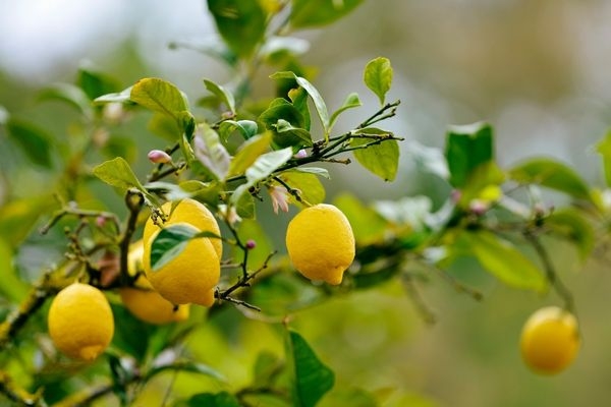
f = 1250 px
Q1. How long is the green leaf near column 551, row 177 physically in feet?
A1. approx. 0.3ft

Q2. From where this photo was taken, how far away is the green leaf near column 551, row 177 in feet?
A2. approx. 5.0ft

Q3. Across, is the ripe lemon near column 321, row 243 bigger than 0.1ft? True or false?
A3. true

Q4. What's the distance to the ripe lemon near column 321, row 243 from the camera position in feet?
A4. approx. 3.4ft

